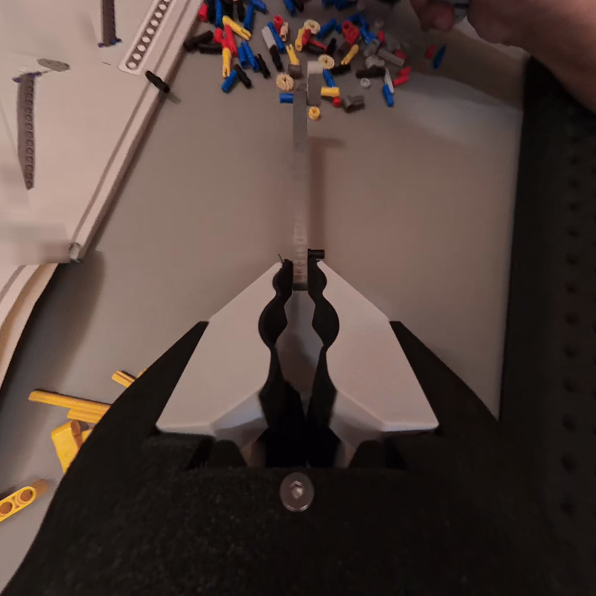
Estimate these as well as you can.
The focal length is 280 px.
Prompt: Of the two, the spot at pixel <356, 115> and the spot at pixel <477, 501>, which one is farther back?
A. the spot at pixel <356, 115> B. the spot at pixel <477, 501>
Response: A. the spot at pixel <356, 115>

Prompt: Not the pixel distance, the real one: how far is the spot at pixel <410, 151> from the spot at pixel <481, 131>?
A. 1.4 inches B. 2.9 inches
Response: B. 2.9 inches

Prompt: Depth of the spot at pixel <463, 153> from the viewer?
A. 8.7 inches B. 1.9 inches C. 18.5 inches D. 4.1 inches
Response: A. 8.7 inches

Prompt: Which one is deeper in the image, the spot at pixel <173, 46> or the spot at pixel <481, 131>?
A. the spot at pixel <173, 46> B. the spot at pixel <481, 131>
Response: B. the spot at pixel <481, 131>

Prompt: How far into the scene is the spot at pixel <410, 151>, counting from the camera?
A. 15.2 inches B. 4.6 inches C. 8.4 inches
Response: C. 8.4 inches

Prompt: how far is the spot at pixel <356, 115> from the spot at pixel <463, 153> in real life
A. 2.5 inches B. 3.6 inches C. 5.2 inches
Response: B. 3.6 inches

